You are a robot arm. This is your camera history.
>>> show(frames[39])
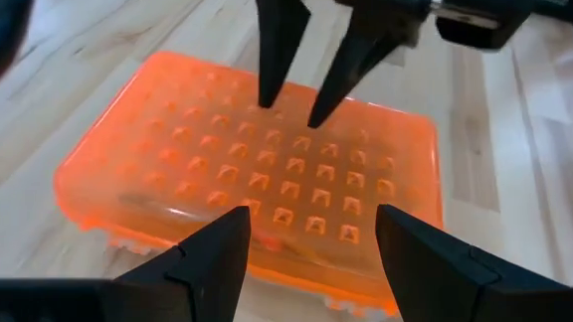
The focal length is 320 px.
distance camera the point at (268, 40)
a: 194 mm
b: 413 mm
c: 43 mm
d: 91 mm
a

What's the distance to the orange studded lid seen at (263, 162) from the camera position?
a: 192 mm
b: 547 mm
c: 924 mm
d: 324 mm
a

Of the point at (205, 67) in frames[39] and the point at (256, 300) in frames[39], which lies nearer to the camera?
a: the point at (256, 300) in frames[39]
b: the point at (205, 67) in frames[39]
a

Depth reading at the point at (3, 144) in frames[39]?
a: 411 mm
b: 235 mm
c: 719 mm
b

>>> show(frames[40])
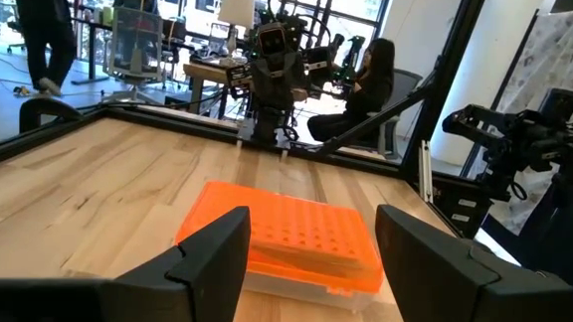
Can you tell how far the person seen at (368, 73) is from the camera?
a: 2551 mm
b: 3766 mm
a

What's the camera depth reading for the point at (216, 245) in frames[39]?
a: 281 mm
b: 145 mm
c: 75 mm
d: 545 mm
c

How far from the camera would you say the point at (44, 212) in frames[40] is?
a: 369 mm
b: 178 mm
a

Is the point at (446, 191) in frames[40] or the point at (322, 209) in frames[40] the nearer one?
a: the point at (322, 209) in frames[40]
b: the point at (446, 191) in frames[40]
a

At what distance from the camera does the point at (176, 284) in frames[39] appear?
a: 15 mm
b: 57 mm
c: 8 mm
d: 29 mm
b

